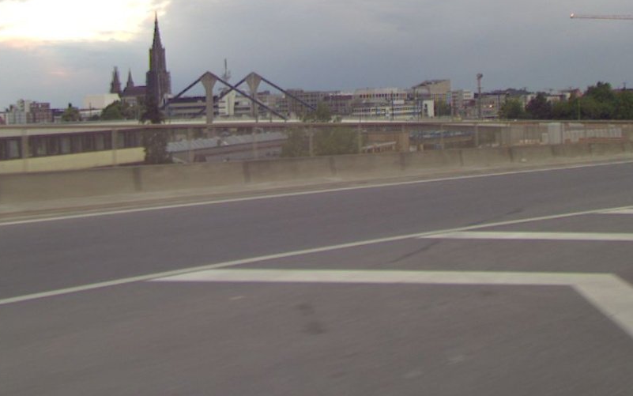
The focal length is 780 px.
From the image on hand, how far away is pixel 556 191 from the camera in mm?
15029

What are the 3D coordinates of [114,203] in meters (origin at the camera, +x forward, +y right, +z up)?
(11.81, -3.08, -0.09)

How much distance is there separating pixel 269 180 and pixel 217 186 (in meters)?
1.37

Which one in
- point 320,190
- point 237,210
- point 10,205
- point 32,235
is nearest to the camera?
point 32,235

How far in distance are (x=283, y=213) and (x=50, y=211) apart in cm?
335

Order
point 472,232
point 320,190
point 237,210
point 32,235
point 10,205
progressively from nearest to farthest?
point 32,235 → point 472,232 → point 10,205 → point 237,210 → point 320,190

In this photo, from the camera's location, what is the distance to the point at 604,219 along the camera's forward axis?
11395 millimetres

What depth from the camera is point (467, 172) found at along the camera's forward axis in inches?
757

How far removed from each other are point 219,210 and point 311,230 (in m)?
2.11

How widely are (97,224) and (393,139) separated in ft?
45.0

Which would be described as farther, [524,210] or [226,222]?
[524,210]

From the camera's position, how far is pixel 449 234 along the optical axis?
9.85 m

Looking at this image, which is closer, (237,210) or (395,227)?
(395,227)

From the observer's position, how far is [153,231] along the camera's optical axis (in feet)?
31.8

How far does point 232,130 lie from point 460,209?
7.32m

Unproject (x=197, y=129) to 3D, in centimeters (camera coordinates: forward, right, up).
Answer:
(1726, -266, 146)

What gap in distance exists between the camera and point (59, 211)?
1110 centimetres

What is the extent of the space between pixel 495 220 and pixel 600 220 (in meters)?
1.48

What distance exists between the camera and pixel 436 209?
40.2 ft

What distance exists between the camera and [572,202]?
13238 mm

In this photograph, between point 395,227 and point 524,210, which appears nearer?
point 395,227

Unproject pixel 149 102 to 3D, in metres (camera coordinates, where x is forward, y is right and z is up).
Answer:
(49.03, -10.68, 5.81)

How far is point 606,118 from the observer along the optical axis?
107 ft
